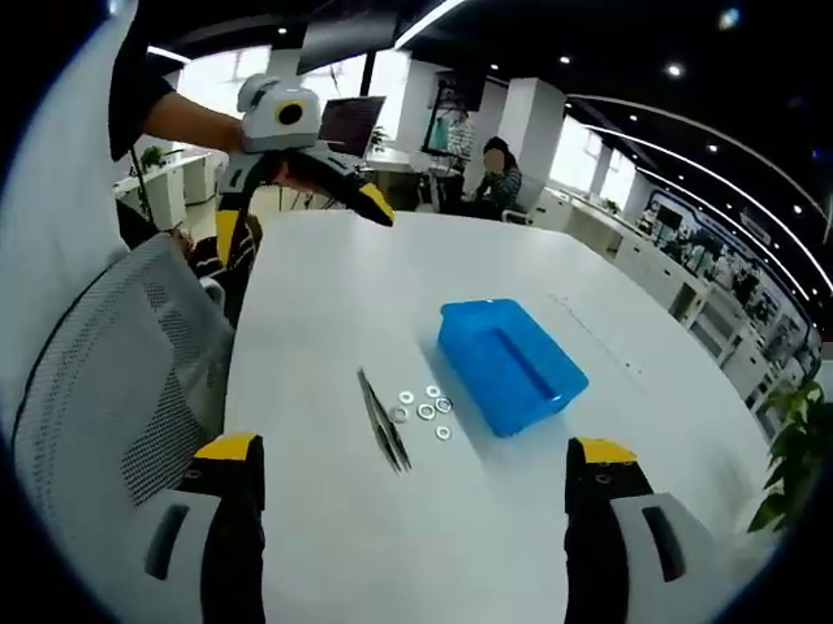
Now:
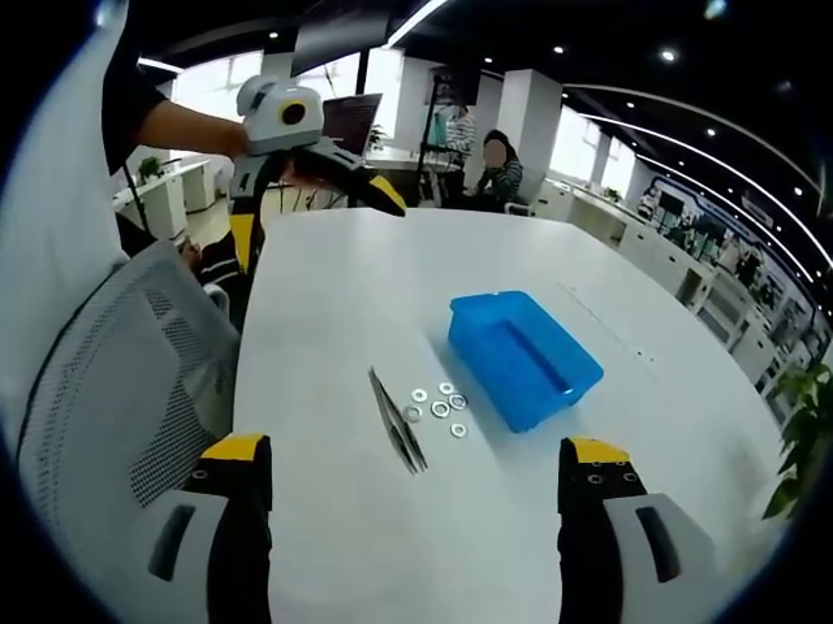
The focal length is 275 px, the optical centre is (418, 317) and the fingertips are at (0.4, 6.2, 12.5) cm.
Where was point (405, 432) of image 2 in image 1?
[391, 432]
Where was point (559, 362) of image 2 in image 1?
[546, 370]
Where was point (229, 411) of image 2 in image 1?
[221, 406]
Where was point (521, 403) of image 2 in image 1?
[506, 409]
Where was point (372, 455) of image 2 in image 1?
[361, 455]
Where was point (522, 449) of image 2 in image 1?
[507, 452]
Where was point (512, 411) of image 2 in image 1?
[497, 416]
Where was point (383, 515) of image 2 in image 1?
[368, 512]
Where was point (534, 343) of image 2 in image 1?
[522, 351]
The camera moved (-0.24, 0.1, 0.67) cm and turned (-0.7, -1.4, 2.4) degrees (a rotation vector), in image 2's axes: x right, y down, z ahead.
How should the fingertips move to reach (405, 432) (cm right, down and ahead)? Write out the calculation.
In image 1: (391, 432)
Lens distortion: small
With the camera's turn undone = (391, 432) rotated by (0.7, 1.4, -2.4) degrees = (403, 429)
Disparity in y = 429 − 432 = -3 px, too small to triangulate
Depth ≈ 23.3 cm
Right of the camera ≈ -1.2 cm
Down from the camera ≈ 10.3 cm
Offset = (right, down, depth) − fingertips = (-1.2, 10.3, 23.3) − (0.4, 6.2, 12.5) = (-1.6, 4.1, 10.8) cm
Between the fingers? no
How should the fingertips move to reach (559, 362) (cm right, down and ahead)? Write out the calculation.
In image 1: (546, 370)
Lens distortion: small
With the camera's turn undone = (546, 370) rotated by (0.7, 1.4, -2.4) degrees = (556, 362)
Disparity in x = 556 − 559 = -3 px, too small to triangulate
Depth ≈ 30.8 cm
Right of the camera ≈ 17.4 cm
Down from the camera ≈ 5.5 cm
Offset = (right, down, depth) − fingertips = (17.4, 5.5, 30.8) − (0.4, 6.2, 12.5) = (17.0, -0.7, 18.3) cm
Between the fingers? no
